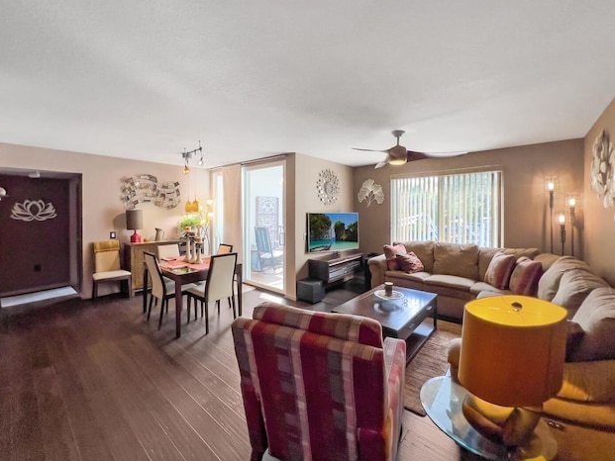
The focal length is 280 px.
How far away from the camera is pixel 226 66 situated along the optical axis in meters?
1.89

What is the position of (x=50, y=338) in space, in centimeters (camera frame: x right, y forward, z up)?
(-292, 311, -123)

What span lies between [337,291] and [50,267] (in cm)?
540

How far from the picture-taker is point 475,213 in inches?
181

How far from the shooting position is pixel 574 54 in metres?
1.76

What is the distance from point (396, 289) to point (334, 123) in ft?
7.14

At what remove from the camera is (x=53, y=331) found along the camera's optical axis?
3.29m

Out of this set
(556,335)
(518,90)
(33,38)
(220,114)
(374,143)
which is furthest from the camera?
(374,143)

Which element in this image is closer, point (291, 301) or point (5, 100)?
point (5, 100)

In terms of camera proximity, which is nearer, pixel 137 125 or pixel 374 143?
pixel 137 125

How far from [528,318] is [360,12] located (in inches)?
62.3

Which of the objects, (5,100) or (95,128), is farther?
(95,128)

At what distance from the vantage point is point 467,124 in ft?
10.3

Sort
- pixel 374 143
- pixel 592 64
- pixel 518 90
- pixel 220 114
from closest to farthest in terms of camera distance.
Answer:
pixel 592 64 → pixel 518 90 → pixel 220 114 → pixel 374 143

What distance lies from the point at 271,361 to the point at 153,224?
16.1 ft

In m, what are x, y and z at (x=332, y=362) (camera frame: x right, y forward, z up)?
(0.10, 1.11, -0.53)

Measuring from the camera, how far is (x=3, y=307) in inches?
162

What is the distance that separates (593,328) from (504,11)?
5.58 feet

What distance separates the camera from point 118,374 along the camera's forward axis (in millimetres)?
2453

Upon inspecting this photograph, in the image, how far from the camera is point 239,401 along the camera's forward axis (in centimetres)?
213

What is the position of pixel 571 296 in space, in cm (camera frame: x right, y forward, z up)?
(207, 220, -51)

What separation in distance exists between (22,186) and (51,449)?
16.4ft

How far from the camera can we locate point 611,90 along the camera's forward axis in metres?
2.29
